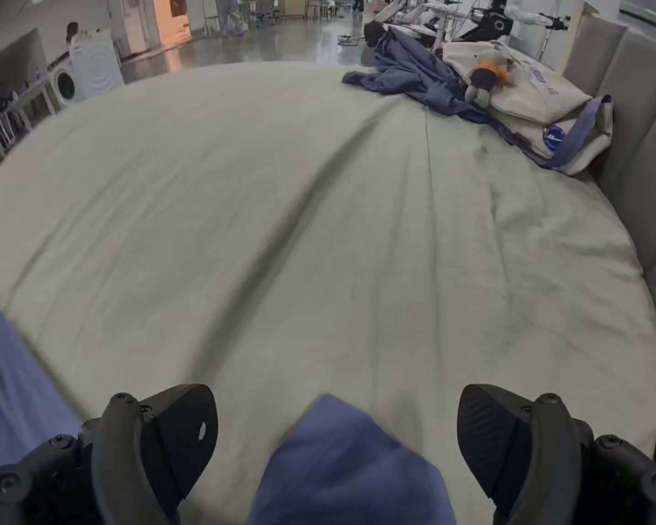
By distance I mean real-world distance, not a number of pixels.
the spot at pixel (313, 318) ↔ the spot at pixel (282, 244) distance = 5.9 centimeters
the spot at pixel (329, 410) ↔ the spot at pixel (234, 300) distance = 8.6 centimeters
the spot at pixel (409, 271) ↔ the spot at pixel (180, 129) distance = 33.8 centimeters
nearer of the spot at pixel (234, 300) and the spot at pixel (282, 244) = the spot at pixel (234, 300)
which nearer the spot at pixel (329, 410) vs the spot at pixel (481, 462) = the spot at pixel (481, 462)
